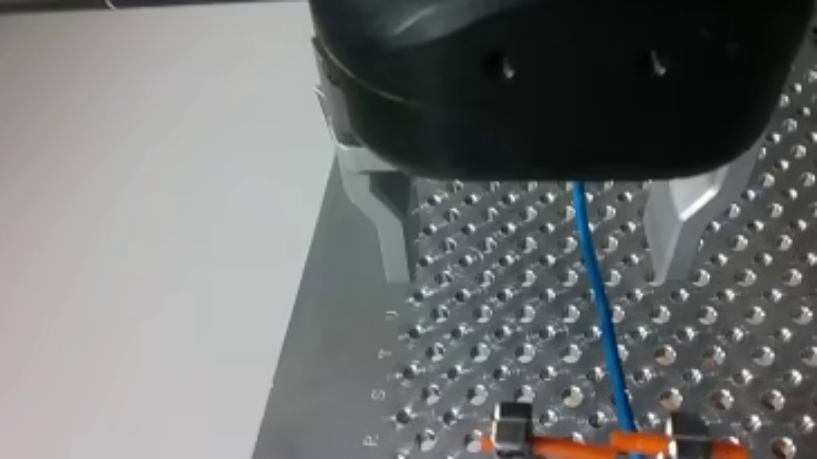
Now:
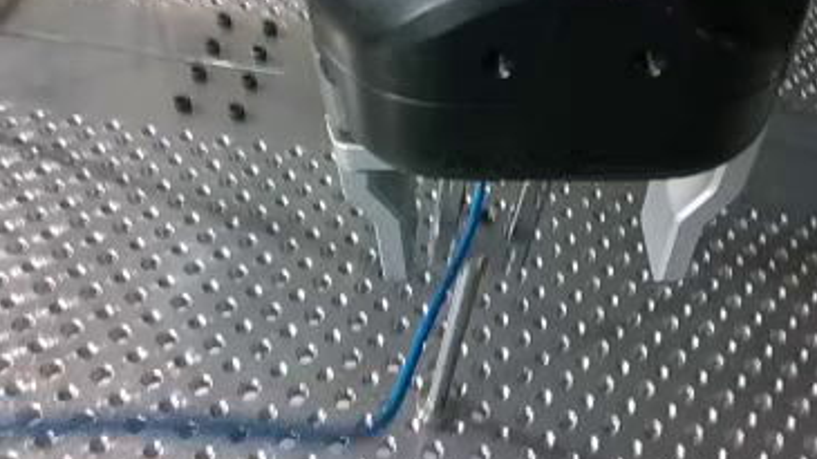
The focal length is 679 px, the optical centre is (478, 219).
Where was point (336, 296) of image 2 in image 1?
out of view
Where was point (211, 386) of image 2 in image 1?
out of view
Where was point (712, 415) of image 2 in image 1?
out of view
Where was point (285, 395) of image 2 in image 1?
out of view
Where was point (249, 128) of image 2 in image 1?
out of view
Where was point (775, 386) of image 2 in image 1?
out of view
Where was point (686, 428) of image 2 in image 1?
out of view
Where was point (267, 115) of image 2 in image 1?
out of view
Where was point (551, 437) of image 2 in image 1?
out of view
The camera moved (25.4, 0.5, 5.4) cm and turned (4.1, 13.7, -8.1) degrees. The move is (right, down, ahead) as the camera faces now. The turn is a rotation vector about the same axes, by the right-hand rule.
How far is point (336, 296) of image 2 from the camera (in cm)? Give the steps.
Same point in image 1: out of view, so can't triangulate
Depth ≈ 33.1 cm
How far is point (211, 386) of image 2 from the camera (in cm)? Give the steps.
Same point in image 1: out of view, so can't triangulate
Depth ≈ 29.0 cm
